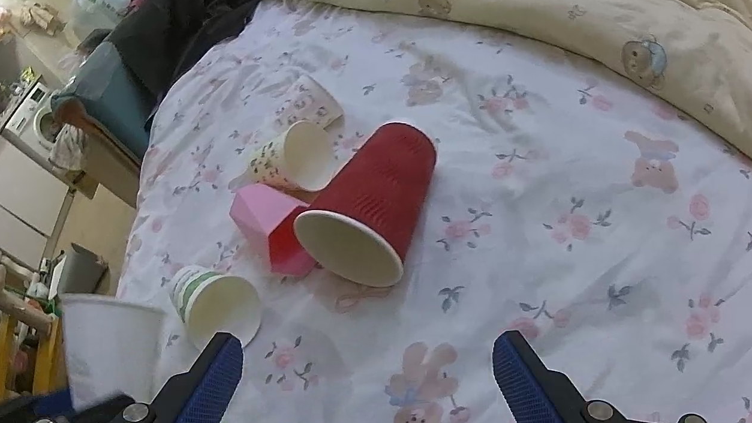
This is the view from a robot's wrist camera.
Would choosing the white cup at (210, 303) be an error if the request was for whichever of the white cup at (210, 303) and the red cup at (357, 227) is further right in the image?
Yes
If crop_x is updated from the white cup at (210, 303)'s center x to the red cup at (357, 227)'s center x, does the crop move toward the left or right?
Right
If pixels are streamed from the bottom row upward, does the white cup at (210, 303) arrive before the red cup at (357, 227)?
Yes
